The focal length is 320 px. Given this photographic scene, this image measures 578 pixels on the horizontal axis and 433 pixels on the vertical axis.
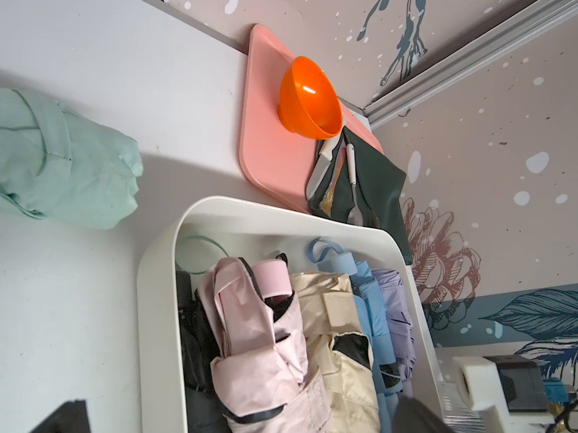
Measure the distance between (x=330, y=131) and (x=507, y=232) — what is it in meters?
0.42

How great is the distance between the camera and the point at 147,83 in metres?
0.32

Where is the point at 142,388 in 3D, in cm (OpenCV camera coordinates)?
(-10.4, 11.5, 20.9)

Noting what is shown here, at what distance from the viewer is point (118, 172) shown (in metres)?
0.18

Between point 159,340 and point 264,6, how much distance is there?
0.47 metres

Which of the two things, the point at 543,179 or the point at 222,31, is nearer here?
the point at 222,31

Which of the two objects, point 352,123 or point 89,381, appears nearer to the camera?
point 89,381

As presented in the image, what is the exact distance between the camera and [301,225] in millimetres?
342

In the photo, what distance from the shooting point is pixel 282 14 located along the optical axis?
50.8 centimetres

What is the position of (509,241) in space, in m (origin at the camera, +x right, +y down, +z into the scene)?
(0.403, 0.046, 0.665)

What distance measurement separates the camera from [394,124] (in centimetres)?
81.0

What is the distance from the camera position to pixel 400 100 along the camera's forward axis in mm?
782

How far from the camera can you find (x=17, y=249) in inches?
7.41

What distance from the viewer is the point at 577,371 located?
1.968 feet

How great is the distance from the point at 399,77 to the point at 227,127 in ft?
1.76

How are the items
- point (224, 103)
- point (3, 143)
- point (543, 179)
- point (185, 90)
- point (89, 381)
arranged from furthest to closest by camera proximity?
point (543, 179) → point (224, 103) → point (185, 90) → point (89, 381) → point (3, 143)

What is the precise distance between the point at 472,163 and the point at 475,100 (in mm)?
116

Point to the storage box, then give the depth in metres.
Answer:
[161, 372], 0.188 metres
